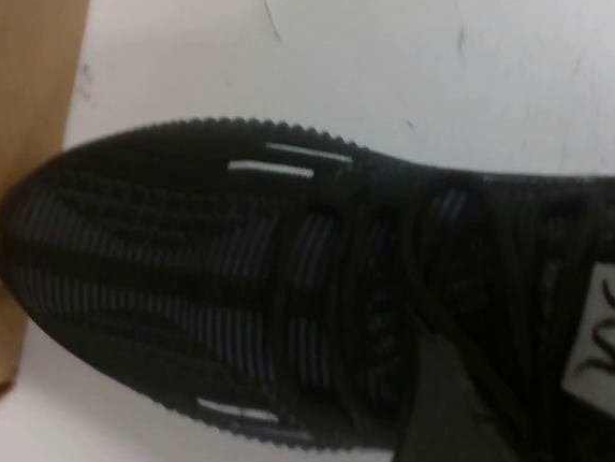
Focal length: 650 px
For the log: distance between the shoe at pixel (199, 282) and the box wall at pixel (6, 140)? Measure in centimeters. Format: JSON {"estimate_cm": 8.3}
What distance is the box wall at pixel (6, 140) from the camera at? Measure in centimeters. Format: JSON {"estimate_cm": 20.3}
What's the distance from my viewpoint to the shoe at pixel (199, 282)? Measure in centimeters. Format: JSON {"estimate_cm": 17.1}
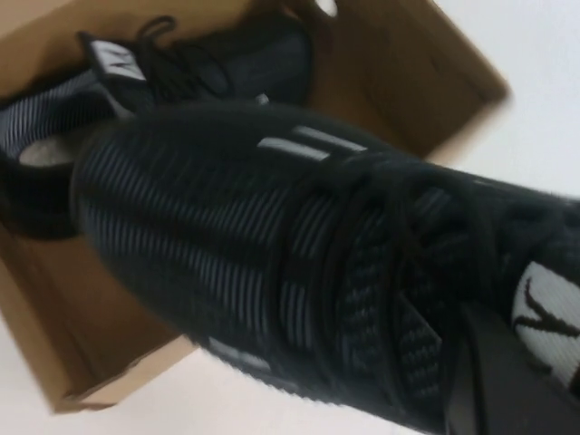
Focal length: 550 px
For the log: distance between pixel (547, 187) and pixel (531, 98)? Measure in centimeters. Format: JSON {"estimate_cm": 8.3}
What distance is pixel (547, 187) from the camera at? Measure in centimeters. Format: JSON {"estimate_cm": 45.8}
What's the distance from my viewpoint to pixel (350, 107)? Measure in centimeters. Format: JSON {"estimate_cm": 46.1}
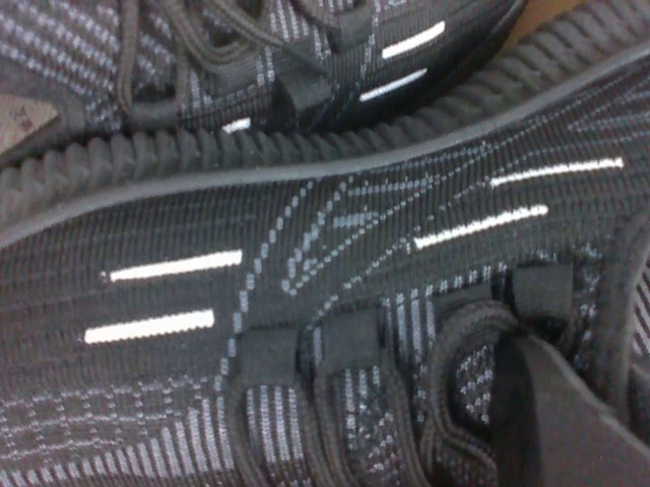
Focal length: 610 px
For the log: distance between pixel (235, 81) and pixel (288, 39)? Measure in centimeters. Format: JSON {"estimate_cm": 1.7}
What distance is pixel (235, 81) from the camera at? Measure in centimeters. Format: JSON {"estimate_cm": 14.5}
What's the distance from my viewpoint to pixel (51, 91)? Measure in centimeters. Format: JSON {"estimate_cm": 12.4}
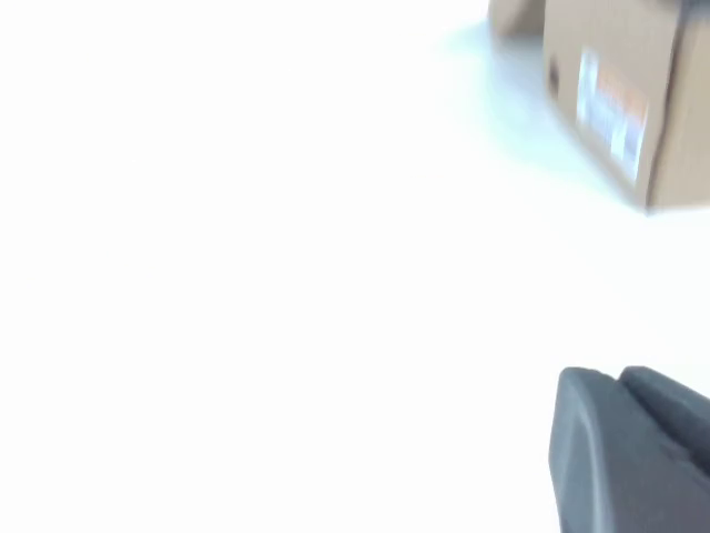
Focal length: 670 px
For the log: distance between pixel (312, 489) and pixel (89, 161)? Measure in centimeters. Format: JSON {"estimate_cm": 36.5}
What distance is pixel (48, 361) from the camera at? Measure in centimeters. Format: JSON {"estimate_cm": 34.3}
What's the distance from my viewpoint to pixel (506, 405)? Measure in centimeters. Format: JSON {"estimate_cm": 28.8}
